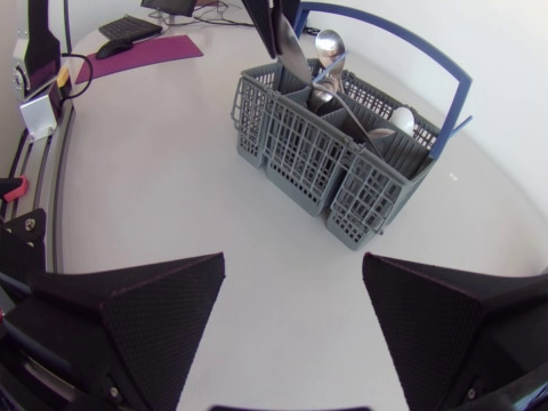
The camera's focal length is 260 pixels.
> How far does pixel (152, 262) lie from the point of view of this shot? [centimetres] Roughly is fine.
Roughly 24 centimetres.
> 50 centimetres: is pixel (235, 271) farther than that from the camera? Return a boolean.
False
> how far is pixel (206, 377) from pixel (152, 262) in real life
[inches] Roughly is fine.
Roughly 5 inches.
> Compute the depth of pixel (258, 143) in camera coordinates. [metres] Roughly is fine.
Roughly 0.30 metres.
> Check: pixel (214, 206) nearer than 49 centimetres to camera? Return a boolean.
True
